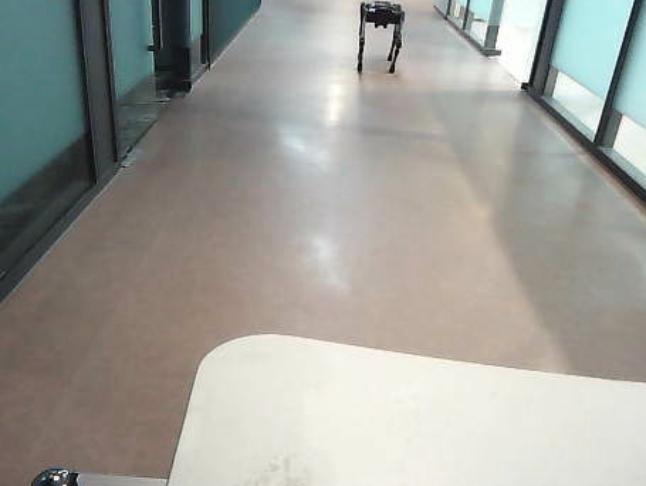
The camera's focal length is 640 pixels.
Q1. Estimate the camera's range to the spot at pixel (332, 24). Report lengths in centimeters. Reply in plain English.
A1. From where the picture was taken, the spot at pixel (332, 24) is about 629.6 cm away.

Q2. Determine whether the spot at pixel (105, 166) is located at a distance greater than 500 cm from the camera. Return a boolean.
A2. False

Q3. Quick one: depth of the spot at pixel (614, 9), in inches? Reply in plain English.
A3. The spot at pixel (614, 9) has a depth from the camera of 136.2 in.

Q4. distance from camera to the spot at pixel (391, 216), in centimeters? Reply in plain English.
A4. The distance between the lens and the spot at pixel (391, 216) is 257.9 cm.

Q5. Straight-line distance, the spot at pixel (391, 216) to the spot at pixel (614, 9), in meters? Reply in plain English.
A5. Measured in 3D, the distance from the spot at pixel (391, 216) to the spot at pixel (614, 9) is 1.840 m.

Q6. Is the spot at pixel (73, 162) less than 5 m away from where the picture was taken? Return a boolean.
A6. True

